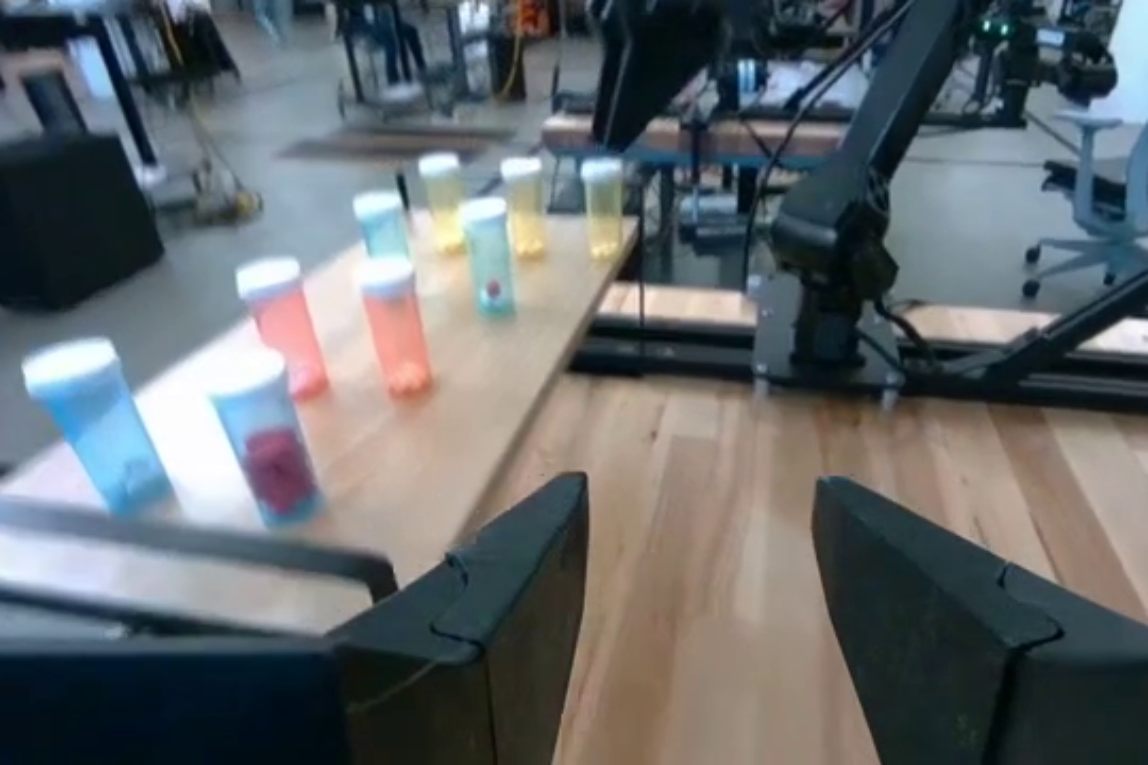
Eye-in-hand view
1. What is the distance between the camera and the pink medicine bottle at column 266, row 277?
11.9 inches
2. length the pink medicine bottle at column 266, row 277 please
2.5 inches
